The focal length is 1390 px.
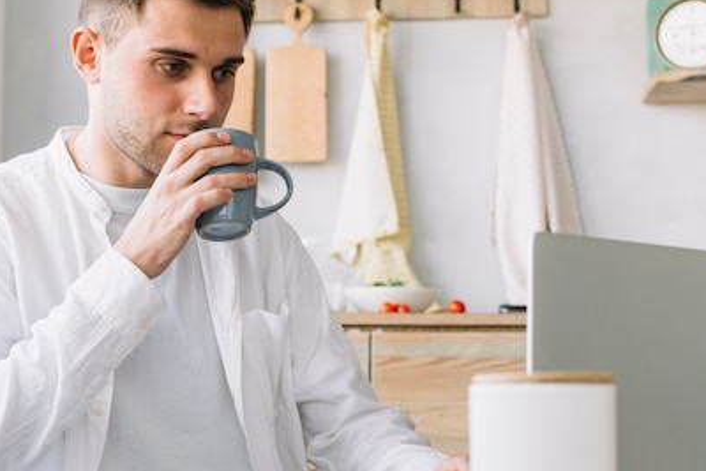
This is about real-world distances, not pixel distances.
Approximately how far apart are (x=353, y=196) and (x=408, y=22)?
0.47 meters

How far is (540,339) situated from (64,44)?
8.88 feet

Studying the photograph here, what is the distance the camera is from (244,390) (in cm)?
170

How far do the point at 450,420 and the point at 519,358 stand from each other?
0.63ft

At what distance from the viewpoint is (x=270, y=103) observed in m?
3.39

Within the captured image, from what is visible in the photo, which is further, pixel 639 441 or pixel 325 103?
pixel 325 103

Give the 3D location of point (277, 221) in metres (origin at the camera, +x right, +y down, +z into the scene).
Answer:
(-0.11, -0.02, 1.97)

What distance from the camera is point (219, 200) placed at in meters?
1.49

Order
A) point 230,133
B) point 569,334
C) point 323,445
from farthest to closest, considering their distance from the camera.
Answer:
point 323,445 → point 230,133 → point 569,334

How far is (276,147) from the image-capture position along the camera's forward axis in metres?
3.38

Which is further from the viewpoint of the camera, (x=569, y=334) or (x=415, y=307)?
(x=415, y=307)

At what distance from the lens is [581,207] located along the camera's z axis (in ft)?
11.1

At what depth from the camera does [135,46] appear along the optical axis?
5.62 feet

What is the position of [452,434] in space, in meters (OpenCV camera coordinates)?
(0.20, 0.40, 2.83)

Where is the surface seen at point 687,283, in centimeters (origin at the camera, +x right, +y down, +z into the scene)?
(28, 4, 115)

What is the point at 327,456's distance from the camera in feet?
5.90

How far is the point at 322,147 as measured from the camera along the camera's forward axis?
11.1 feet

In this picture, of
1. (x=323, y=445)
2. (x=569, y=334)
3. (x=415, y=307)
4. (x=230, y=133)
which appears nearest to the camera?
(x=569, y=334)

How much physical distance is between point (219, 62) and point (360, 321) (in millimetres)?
1239

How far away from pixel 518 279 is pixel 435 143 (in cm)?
41

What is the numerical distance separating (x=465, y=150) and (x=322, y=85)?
386mm

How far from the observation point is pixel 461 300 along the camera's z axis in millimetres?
3361
